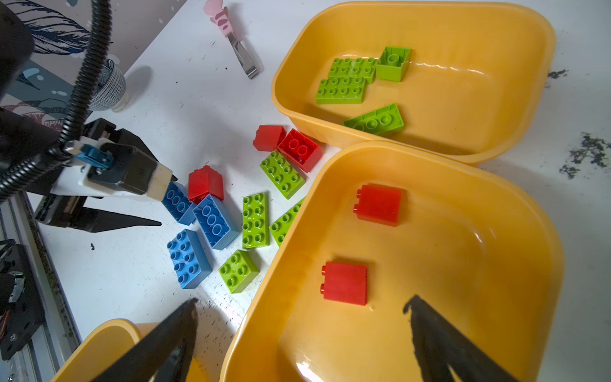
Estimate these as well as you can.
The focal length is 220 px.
Question: Sweeping your gaze down the frame from its upper edge, which would you notice first, the red lego at (344, 287) or the small red studded plastic brick at (298, 147)?
Answer: The small red studded plastic brick.

Question: If you read the photo like a line of Hebrew text, does the yellow tray at (465, 96) come after or before the middle?
Answer: Before.

Question: Rotate the picture so its right edge becomes the top. Is the square green brick at (238, 271) now above or below the red lego at (344, 287)?
Answer: Below.

Question: Which side of the image has the yellow tray at (465, 96) in it, right or left?
Answer: Right.

Question: Suppose the red lego at (344, 287) and the square green brick at (238, 271) swapped spots. In the image, which side of the red lego at (344, 287) would the square green brick at (238, 271) then be on: left or right?
Answer: Right.

